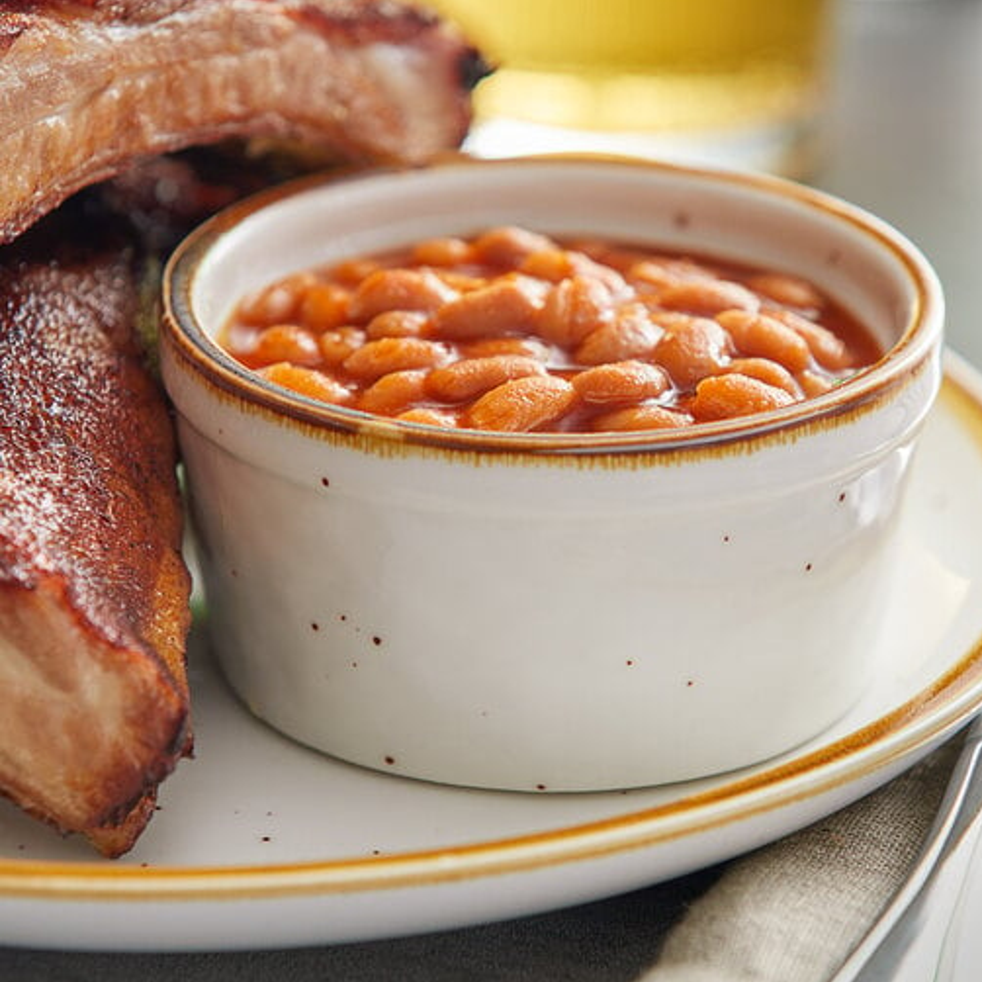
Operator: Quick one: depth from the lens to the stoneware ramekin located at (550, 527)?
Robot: Roughly 32.0 centimeters
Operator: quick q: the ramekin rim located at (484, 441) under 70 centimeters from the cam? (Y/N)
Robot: Y
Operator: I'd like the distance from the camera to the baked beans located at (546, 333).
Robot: Roughly 35.5 centimeters
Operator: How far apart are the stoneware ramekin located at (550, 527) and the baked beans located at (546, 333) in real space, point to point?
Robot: Roughly 4.2 centimeters
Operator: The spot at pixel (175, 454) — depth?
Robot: Roughly 35.7 centimeters
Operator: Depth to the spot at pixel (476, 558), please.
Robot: Roughly 32.3 centimeters
